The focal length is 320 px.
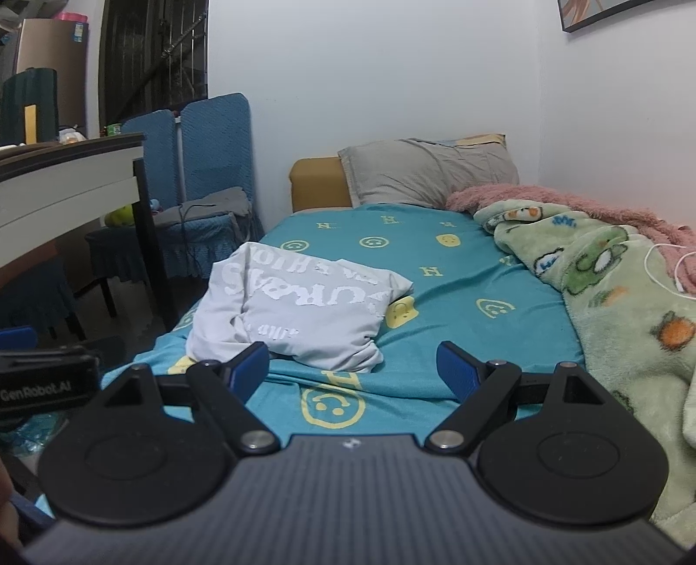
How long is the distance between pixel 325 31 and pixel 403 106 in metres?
0.487

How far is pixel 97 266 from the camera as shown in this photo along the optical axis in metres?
1.107

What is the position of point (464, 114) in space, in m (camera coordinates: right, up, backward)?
(0.473, 0.666, -1.214)

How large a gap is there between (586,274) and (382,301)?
1.275 feet

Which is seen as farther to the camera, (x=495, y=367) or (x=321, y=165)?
(x=321, y=165)

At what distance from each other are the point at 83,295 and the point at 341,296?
1822mm

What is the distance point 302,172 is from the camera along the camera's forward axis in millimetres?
1264

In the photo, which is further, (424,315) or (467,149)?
(467,149)

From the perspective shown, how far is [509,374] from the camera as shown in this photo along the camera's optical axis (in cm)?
8.3

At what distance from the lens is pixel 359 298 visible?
1.496 feet

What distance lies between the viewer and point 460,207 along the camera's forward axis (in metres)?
1.058

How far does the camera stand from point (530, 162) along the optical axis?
1.261m

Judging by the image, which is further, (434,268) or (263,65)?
(263,65)

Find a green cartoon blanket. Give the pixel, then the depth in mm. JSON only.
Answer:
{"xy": [631, 296], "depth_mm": 306}

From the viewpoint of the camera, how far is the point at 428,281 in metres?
0.614

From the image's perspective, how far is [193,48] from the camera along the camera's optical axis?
1234 millimetres

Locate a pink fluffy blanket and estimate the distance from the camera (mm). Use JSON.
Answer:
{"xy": [564, 197], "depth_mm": 770}

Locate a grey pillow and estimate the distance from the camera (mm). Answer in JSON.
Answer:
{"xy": [426, 170], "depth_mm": 1117}

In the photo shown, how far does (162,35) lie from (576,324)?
2.188m

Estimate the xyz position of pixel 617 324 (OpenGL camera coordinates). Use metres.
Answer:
(0.328, -0.069, -0.299)
